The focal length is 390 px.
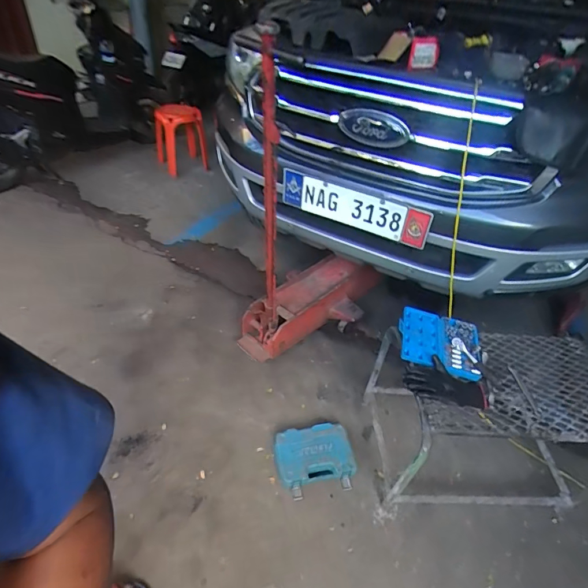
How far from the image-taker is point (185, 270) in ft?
6.707

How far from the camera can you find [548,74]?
103.6 centimetres

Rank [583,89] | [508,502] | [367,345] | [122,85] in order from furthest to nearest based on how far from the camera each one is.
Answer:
[122,85] → [367,345] → [508,502] → [583,89]

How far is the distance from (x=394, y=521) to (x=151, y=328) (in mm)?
1216

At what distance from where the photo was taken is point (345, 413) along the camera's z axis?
158.1 cm

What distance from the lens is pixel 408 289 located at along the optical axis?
188.0 centimetres

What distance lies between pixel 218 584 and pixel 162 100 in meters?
2.637

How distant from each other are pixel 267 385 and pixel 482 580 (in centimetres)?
93.5

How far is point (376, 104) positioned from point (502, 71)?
0.366m

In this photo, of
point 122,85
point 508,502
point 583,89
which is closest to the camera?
point 583,89

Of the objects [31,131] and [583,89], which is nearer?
[583,89]

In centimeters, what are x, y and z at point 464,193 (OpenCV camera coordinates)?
(51.0, -29.9, 116.0)

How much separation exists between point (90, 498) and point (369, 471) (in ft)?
4.013

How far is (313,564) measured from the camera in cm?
114.1

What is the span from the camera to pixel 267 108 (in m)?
0.991

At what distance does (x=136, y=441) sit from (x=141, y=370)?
363 mm

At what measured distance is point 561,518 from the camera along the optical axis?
1.261 m

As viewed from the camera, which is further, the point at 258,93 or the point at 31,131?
the point at 31,131

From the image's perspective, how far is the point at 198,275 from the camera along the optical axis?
2.000 meters

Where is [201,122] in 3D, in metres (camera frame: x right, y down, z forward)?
(-0.635, -1.173, 2.660)

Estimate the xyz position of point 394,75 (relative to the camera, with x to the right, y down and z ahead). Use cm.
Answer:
(31.1, -67.5, 119.9)

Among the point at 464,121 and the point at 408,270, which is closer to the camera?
the point at 464,121

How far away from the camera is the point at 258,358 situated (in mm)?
1634
